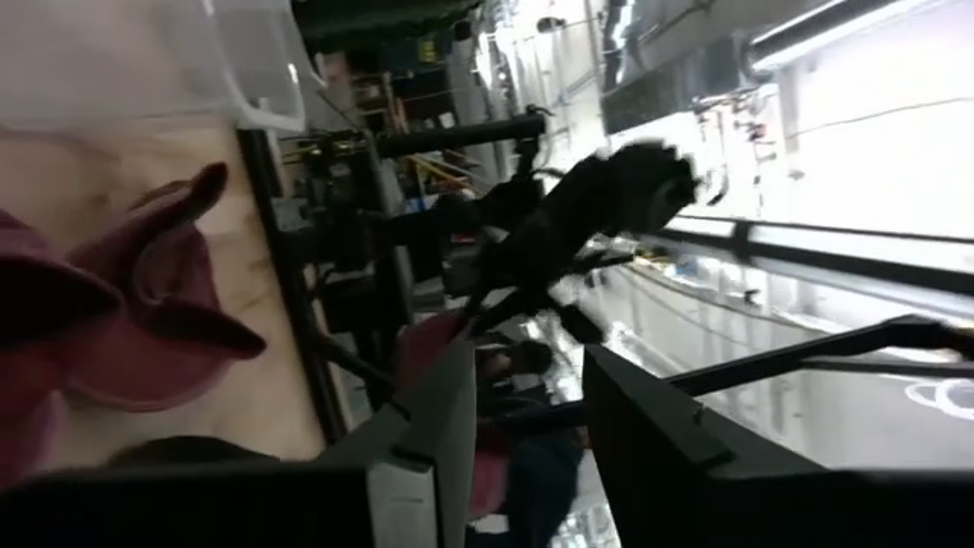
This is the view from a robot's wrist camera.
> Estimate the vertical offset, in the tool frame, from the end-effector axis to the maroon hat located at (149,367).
down: 5.0 inches
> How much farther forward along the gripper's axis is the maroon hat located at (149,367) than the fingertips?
8.4 inches
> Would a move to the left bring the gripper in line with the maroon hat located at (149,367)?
yes
